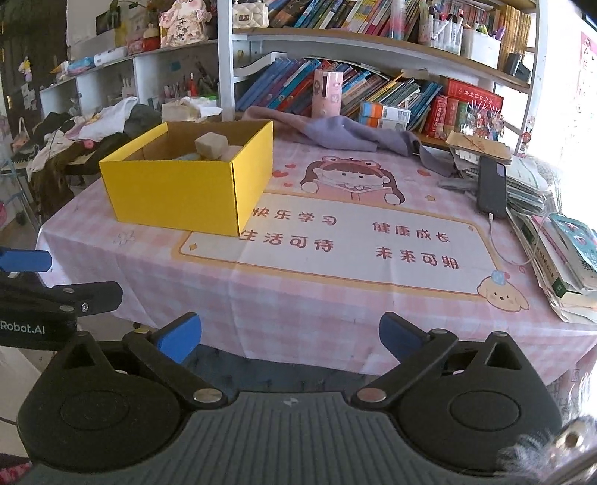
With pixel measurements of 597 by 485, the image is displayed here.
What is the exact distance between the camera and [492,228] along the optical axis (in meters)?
0.449

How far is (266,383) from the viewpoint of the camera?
0.884 metres

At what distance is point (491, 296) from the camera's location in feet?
1.050

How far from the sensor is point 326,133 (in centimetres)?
66.4

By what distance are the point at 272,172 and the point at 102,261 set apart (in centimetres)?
37.7

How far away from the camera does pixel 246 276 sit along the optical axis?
0.344 meters

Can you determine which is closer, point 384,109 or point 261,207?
point 261,207

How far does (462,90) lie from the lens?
0.646 metres

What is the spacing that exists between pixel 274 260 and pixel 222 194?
111 mm

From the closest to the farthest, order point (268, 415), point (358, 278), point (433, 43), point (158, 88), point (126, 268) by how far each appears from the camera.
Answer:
point (268, 415) < point (358, 278) < point (126, 268) < point (433, 43) < point (158, 88)

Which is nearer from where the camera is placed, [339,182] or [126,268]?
[126,268]

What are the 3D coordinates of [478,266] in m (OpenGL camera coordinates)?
(0.299, -0.028, -0.366)

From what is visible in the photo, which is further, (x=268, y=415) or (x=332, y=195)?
(x=332, y=195)

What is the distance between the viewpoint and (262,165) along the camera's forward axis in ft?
1.539

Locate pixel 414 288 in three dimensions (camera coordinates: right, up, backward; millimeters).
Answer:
(162, -52, -333)

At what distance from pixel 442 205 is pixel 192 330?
542 mm

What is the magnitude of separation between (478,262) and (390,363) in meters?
0.215

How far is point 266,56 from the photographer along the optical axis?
2.228 ft

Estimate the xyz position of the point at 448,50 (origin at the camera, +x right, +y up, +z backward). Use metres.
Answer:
(0.426, 0.532, -0.508)

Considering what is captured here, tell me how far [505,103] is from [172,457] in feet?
3.774

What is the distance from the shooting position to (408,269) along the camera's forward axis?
0.360m

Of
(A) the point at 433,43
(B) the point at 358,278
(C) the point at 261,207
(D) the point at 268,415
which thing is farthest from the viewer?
(A) the point at 433,43

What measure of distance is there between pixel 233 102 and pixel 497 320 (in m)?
0.856
